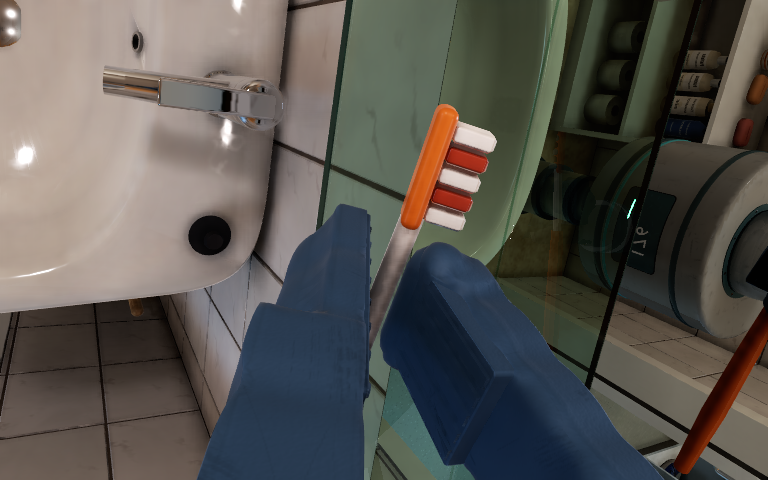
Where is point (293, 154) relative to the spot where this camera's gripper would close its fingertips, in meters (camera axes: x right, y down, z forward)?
(-0.093, -0.100, 0.433)

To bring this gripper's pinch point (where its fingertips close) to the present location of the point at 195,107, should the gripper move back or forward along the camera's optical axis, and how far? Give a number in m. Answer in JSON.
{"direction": "forward", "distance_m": 0.269}

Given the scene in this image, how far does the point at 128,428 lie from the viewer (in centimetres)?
88.3

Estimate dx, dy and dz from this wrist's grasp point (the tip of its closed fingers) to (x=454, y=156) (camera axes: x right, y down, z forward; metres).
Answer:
(0.024, -0.025, -0.030)

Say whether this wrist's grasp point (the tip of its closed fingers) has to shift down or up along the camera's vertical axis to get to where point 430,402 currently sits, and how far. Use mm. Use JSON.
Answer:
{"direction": "down", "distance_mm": 31}

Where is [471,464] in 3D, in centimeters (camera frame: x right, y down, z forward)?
(1.9, 4.8, 11.2)

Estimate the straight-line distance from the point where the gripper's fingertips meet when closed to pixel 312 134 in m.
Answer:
0.41

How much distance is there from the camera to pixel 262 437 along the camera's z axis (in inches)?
2.65

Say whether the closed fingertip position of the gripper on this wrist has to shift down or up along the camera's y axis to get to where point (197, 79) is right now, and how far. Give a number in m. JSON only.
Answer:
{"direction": "up", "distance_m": 0.151}

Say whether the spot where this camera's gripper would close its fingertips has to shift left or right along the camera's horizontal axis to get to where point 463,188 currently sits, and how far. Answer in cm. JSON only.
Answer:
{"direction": "right", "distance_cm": 2.6}

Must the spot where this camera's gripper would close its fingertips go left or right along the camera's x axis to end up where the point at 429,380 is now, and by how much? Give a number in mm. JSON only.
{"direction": "right", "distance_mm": 18}

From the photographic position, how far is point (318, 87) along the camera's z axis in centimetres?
52.7

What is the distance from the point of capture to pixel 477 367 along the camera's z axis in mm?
105

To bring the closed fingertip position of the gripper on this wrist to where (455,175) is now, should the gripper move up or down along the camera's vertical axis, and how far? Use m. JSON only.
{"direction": "up", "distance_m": 0.021}

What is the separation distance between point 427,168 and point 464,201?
0.01 metres

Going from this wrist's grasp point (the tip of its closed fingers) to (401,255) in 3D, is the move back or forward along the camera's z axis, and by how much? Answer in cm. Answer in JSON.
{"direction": "back", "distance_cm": 1.9}

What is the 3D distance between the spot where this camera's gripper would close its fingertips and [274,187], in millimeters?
506

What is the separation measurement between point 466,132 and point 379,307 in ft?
0.16

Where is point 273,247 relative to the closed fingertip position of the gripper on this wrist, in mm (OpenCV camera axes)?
(-126, 3, 486)
